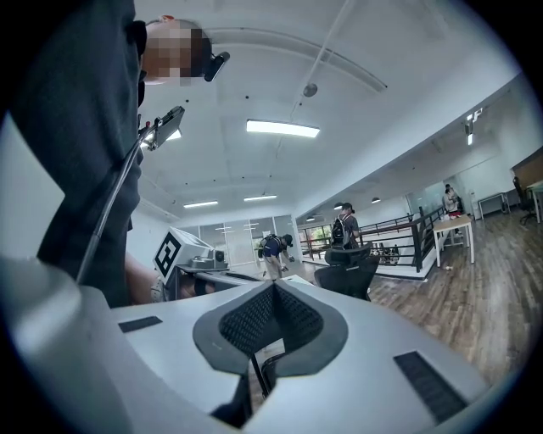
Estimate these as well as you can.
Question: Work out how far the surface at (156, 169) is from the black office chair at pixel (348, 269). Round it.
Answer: 4.7m.

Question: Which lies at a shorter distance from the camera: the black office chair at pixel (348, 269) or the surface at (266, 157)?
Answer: The black office chair at pixel (348, 269).

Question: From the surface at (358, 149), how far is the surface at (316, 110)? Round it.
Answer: 1.3m.

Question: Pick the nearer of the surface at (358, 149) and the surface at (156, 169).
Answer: The surface at (358, 149).

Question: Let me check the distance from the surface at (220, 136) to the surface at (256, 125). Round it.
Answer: 1.4m.

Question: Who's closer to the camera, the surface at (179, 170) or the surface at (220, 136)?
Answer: The surface at (220, 136).

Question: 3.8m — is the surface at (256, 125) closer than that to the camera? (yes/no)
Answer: Yes.

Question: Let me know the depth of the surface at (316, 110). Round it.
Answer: 2.1m.

